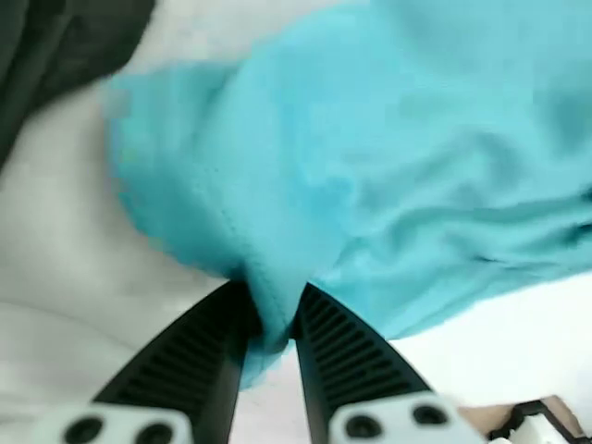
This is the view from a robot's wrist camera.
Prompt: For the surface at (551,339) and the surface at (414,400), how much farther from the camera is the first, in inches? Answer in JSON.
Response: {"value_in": 6.0}

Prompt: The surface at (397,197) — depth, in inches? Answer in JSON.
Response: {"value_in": 6.2}

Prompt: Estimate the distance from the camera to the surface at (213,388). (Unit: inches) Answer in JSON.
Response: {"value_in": 3.3}

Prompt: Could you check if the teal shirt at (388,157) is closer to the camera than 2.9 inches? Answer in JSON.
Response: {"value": false}

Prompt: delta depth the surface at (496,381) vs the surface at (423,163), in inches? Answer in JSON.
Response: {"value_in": 3.6}

